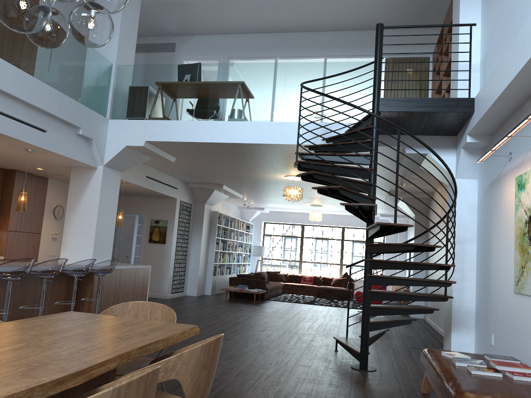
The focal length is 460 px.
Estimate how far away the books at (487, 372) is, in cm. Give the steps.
Edge pixels: (467, 369), (502, 373)
Actual span ≈ 27.9 cm
Span in the image = √((502 - 467)² + (373 - 369)²) = 35 px
Depth = focal length × actual span / span in the image = 460 × 27.9 / 35 = 366.7 cm
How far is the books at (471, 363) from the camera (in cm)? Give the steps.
Edge pixels: (452, 361), (486, 364)
Actual span ≈ 29.1 cm
Span in the image = √((486 - 452)² + (364 - 361)²) = 34 px
Depth = focal length × actual span / span in the image = 460 × 29.1 / 34 = 393.7 cm
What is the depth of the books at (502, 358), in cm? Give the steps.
Edge pixels: (484, 357), (521, 361)
Actual span ≈ 34.0 cm
Span in the image = √((521 - 484)² + (361 - 357)²) = 37 px
Depth = focal length × actual span / span in the image = 460 × 34.0 / 37 = 422.7 cm
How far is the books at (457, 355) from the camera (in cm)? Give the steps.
Edge pixels: (441, 355), (468, 355)
Actual span ≈ 24.8 cm
Span in the image = 468 - 441 = 27 px
Depth = focal length × actual span / span in the image = 460 × 24.8 / 27 = 422.5 cm
